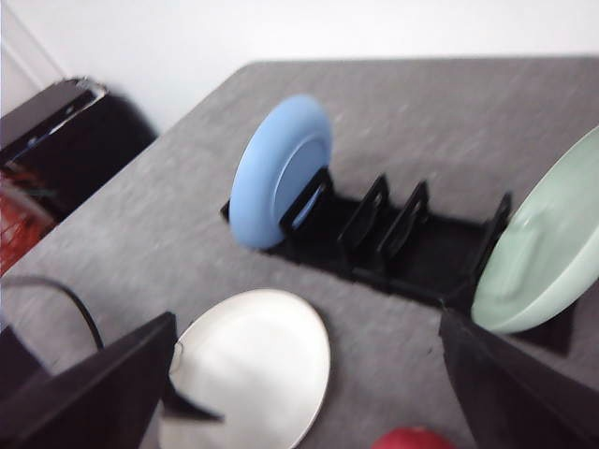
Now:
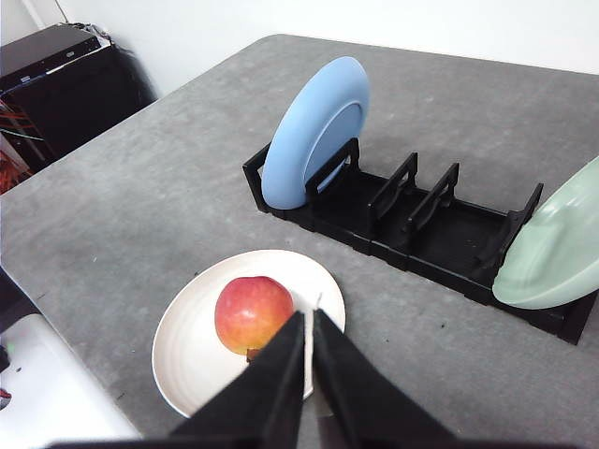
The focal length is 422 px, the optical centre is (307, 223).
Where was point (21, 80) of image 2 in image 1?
[29, 143]
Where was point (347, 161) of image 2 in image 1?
[322, 189]
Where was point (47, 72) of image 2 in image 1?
[51, 131]
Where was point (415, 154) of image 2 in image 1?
[381, 177]
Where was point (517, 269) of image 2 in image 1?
[497, 283]
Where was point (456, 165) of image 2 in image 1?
[422, 182]
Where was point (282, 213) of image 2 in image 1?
[266, 250]
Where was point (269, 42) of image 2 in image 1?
[246, 72]
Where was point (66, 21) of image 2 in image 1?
[63, 78]
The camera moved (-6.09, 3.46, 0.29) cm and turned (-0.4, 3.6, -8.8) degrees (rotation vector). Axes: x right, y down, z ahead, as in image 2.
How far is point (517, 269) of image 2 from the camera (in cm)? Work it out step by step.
In image 1: (497, 283)
Lens distortion: small
Corrected for the turn = (497, 283) rotated by (0.4, -3.6, 8.8) degrees = (455, 304)
Parallax in x = 455 - 517 = -62 px
Pixels from centre = 455 - 307 = 148 px
Depth = (focal length * move right - pixels from centre * move ahead) / parallax = (422 * (-6.09) - 148 * 0.29) / (-62) = (-2569.98 - 42.92) / (-62) = -2612.9 / (-62) = 42.1 cm
